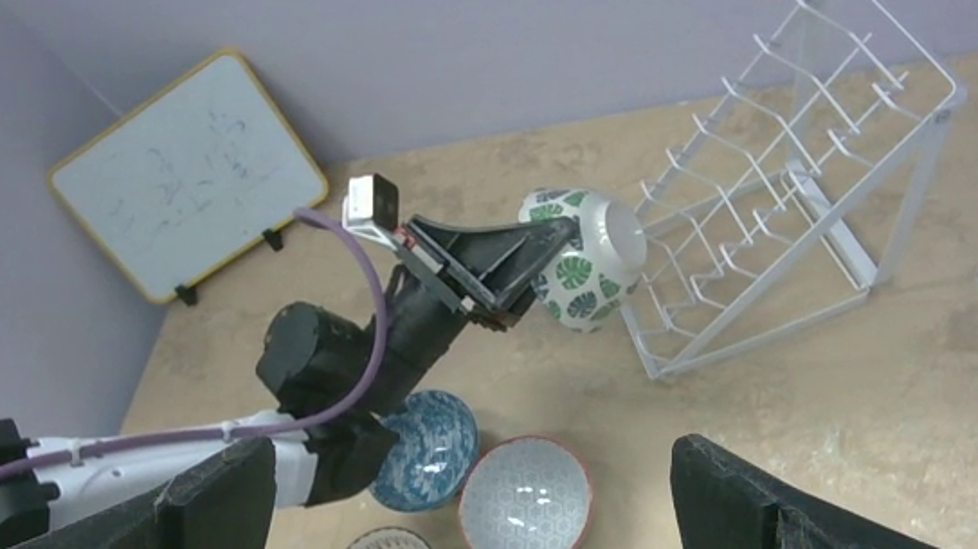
how far r the fingers from the green-and-white leaf-patterned bowl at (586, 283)
[m] Answer: Approx. 0.379 m
